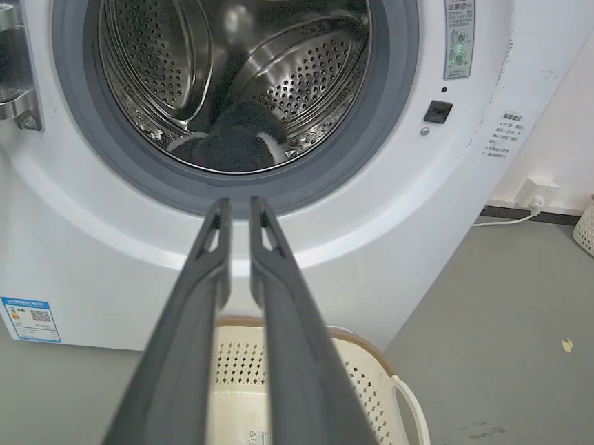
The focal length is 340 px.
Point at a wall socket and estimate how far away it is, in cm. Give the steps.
Position in the image: (537, 187)
Opposite edges: (527, 207), (547, 178)
Span in pixels = √((547 − 527)² + (207 − 178)²) = 35 px
True span ≈ 10.3 cm
Distance from the camera = focal length × true span ÷ span in pixels = 340 × 10.3 ÷ 35 = 100.1 cm
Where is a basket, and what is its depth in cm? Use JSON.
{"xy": [238, 406], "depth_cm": 51.8}
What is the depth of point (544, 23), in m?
0.271
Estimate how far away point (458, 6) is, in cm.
28.2
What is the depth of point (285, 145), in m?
0.585
